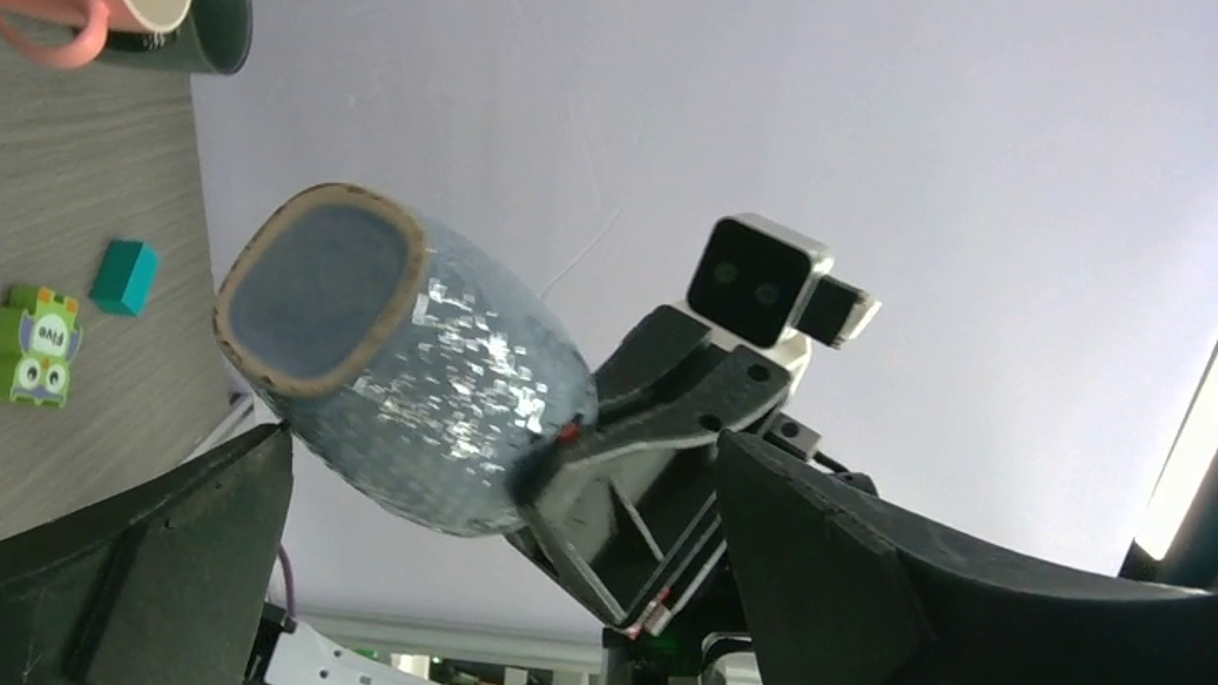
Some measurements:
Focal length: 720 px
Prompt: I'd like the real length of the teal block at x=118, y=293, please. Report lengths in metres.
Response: roughly 0.057 metres

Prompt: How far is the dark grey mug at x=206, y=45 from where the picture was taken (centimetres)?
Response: roughly 49.1 centimetres

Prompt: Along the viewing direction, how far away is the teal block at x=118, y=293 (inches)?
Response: roughly 19.7 inches

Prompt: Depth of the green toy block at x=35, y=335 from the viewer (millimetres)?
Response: roughly 428 millimetres

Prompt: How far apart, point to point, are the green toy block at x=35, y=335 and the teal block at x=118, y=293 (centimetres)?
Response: roughly 8.0 centimetres

